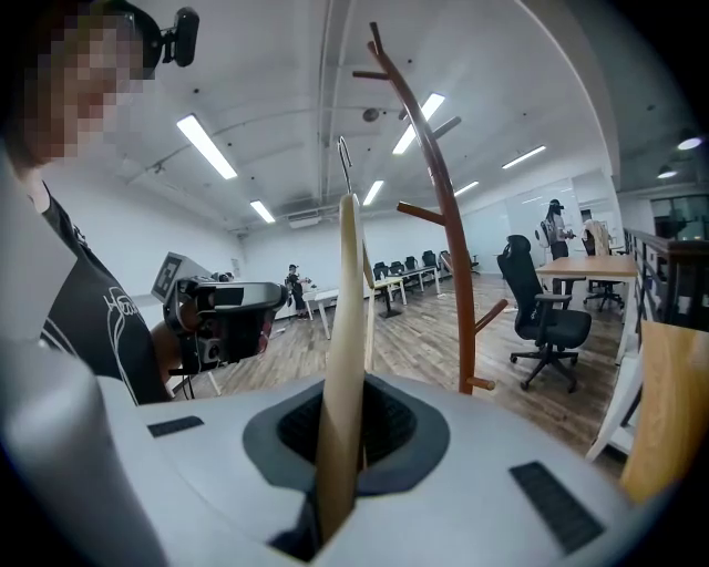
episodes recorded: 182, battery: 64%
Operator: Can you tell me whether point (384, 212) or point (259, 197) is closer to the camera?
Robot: point (259, 197)
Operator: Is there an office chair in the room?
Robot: Yes, there is.
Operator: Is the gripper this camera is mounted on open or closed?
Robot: Its jaws can't be seen clearly enough to tell whether it is open or closed.
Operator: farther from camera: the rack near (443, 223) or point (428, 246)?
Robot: point (428, 246)
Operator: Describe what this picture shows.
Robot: A fisheye view of a bright office with a wooden hanger up close, a brown coat stand behind it, a person at the left with a handheld device, and desks, chairs and other people further back.
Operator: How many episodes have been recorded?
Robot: 182 episodes
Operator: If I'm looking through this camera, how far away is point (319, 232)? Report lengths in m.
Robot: 4.98
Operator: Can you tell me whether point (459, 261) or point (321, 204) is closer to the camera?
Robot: point (459, 261)
